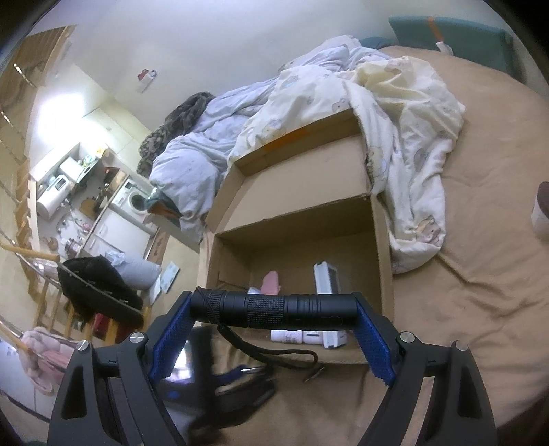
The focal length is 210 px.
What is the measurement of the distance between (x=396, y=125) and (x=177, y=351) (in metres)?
0.472

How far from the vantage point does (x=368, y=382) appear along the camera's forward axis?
0.209m

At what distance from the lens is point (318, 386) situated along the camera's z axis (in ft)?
0.802

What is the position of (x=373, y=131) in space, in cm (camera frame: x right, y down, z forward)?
(17.2, -18.3, 30.0)

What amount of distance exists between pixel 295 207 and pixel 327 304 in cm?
19.5

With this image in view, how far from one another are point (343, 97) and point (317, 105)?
57 millimetres

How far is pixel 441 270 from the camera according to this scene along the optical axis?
0.228 m

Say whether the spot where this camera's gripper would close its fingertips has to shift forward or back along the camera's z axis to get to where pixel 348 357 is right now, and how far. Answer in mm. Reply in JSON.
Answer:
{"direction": "forward", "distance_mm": 63}

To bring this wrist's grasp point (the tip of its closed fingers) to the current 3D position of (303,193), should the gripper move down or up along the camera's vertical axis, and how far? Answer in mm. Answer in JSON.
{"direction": "up", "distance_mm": 100}

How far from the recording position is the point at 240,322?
0.102 metres

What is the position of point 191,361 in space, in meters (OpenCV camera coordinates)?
(-0.064, 0.095, 0.135)

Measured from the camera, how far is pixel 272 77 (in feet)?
4.223

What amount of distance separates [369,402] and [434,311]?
0.484ft

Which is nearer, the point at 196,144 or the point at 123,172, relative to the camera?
the point at 196,144

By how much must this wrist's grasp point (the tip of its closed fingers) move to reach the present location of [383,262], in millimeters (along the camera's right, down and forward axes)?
(111, -12, 64)

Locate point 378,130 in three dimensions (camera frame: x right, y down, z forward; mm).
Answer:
(185, -188, 303)

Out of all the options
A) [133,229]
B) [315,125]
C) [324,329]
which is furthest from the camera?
[133,229]

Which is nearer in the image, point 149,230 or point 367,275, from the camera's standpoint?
point 367,275

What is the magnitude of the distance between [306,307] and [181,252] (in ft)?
6.260

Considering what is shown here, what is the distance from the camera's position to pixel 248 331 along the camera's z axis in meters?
0.371

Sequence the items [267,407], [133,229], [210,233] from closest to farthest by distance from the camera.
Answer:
[267,407]
[210,233]
[133,229]

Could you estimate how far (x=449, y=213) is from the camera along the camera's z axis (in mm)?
247

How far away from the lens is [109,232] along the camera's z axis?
208.4 centimetres

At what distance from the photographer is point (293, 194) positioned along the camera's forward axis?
305 mm

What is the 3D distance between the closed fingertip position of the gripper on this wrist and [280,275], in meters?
0.257

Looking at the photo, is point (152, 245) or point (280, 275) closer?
point (280, 275)

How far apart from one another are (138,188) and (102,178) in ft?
2.150
